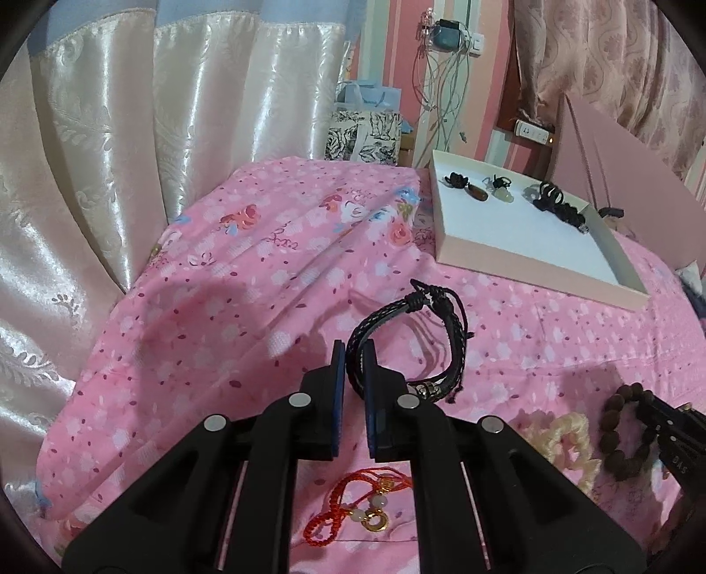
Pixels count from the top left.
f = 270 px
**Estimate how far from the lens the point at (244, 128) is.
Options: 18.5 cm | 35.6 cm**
35.6 cm

